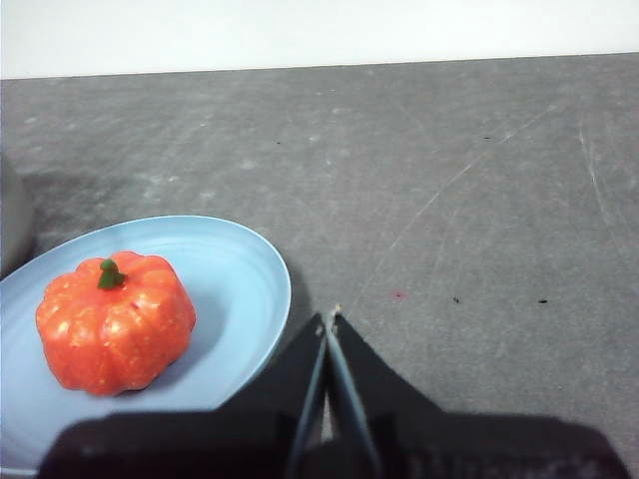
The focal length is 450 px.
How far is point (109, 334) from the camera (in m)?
0.221
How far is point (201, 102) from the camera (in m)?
0.628
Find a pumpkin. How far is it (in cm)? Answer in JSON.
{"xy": [115, 322], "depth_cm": 22.3}
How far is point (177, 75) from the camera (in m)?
0.743
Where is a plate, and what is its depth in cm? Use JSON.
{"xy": [239, 269], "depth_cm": 32.3}
